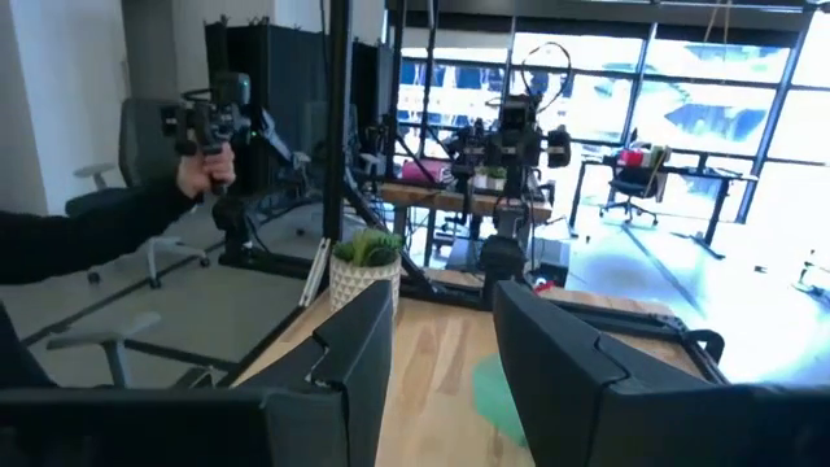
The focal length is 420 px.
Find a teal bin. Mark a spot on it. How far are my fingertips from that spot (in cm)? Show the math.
Where the fingertips would meet: at (454, 303), depth ~ 10.9 cm
Teal bin: at (490, 389), depth ~ 55.1 cm
Forward = object depth - fingertip depth = 55.1 - 10.9 = 44.2 cm
Right of the fingertips ~ 9.1 cm
Down from the fingertips ~ 18.8 cm
Distance = sqrt(forward**2 + right**2 + down**2) = sqrt(44.2**2 + 9.1**2 + 18.8**2) = 48.9 cm
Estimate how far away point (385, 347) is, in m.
0.089
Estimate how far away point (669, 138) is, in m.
4.444
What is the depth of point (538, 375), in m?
0.080
